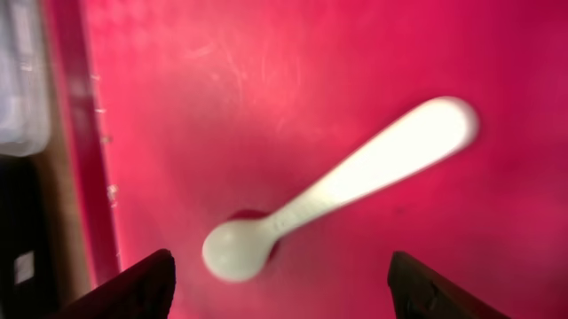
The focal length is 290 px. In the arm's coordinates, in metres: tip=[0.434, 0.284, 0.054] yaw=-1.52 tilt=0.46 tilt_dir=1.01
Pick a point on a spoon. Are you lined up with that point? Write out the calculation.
Spoon: at (337, 191)
Going straight down, the gripper lands at: (321, 213)
Gap right in the picture ≈ 0.009 m
Gap up in the picture ≈ 0.012 m
Picture right, in the arm's axes = (cos(yaw), sin(yaw)) = (cos(-1.52), sin(-1.52)) = (0.051, -0.999)
Picture up, in the arm's axes = (-sin(yaw), cos(yaw)) = (0.999, 0.051)
Move = gap right × picture right + gap up × picture up = 0.009 × (0.051, -0.999) + 0.012 × (0.999, 0.051) = (0.012, -0.008) m
New position = tip + move = (0.434, 0.284) + (0.012, -0.008) = (0.446, 0.276) m
Length of the move = √(0.012² + (-0.008)²) = 0.014 m
Lined up (within 0.02 m)? 0.014 < 0.02, so yes
